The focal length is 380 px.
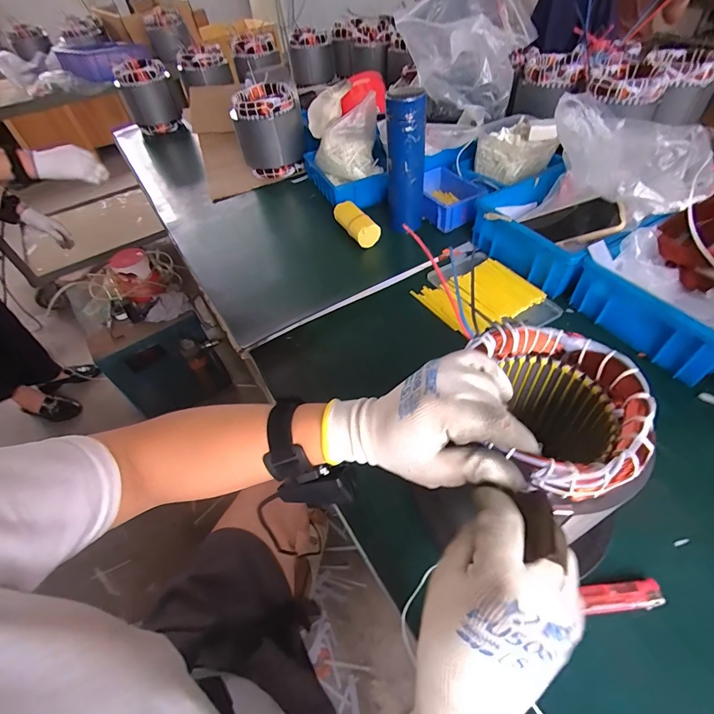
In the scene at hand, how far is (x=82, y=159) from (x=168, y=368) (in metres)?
0.584

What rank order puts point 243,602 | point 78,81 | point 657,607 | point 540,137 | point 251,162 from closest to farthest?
point 657,607 → point 243,602 → point 540,137 → point 251,162 → point 78,81

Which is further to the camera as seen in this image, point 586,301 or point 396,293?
point 396,293

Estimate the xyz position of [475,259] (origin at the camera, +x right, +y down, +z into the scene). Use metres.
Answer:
(0.208, -0.171, 0.661)

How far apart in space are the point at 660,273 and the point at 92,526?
675 millimetres

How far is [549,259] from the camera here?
553mm

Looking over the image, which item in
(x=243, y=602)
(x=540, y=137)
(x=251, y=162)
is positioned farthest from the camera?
(x=251, y=162)

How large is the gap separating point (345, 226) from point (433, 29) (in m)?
0.421

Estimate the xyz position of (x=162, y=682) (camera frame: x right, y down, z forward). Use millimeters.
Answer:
(-127, 213, 245)

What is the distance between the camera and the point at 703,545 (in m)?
0.358

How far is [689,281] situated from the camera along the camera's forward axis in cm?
51.4

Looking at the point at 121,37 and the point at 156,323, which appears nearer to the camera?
the point at 156,323

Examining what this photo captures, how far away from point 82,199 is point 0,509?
8.604ft

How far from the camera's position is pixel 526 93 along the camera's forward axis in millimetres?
874

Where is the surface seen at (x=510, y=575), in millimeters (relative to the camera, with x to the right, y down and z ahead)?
(77, 109, 189)

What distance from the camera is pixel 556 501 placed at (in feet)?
0.845

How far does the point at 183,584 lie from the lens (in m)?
0.515

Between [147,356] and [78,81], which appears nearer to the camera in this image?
[147,356]

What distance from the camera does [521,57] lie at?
2.974 ft

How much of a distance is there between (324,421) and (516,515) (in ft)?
0.490

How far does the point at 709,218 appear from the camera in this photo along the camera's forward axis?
549 millimetres

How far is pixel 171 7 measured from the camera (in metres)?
1.475

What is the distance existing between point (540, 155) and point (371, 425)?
690 mm
